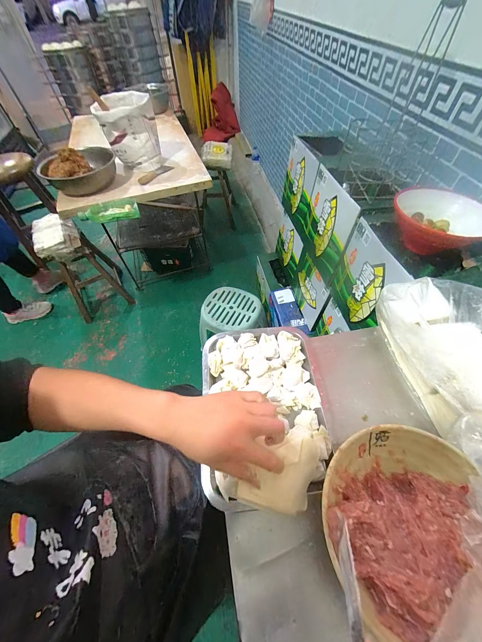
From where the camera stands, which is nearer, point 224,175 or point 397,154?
point 397,154

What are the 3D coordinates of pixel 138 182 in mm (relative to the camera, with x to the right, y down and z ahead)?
(-429, -577, 1008)

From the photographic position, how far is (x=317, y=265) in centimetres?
87.9

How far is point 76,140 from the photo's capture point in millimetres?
1930

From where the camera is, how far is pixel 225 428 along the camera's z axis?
0.849 ft

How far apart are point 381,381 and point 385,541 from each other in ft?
0.697

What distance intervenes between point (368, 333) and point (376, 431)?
7.83 inches

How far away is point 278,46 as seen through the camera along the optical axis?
1.196 m

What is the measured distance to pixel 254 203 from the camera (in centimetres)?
235.6

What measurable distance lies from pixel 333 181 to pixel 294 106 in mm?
896

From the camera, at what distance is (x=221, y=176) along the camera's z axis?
1984 millimetres

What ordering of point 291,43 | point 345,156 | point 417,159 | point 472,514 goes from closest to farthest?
point 472,514
point 417,159
point 345,156
point 291,43

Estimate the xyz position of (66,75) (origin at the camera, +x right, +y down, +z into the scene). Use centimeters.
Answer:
(-111.3, -156.8, 154.3)

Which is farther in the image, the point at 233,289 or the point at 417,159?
the point at 233,289

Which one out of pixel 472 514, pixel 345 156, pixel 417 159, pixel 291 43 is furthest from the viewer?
pixel 291 43

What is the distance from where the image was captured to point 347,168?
67.0 cm

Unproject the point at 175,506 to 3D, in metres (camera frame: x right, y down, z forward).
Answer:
(-0.112, 0.321, 0.418)

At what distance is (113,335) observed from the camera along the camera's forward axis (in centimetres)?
144.7

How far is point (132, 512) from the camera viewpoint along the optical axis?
0.347 m

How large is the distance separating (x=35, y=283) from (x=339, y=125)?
75.49 inches

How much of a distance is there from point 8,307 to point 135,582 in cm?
166.9

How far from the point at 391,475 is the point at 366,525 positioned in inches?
3.02

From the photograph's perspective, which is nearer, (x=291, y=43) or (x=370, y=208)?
(x=370, y=208)
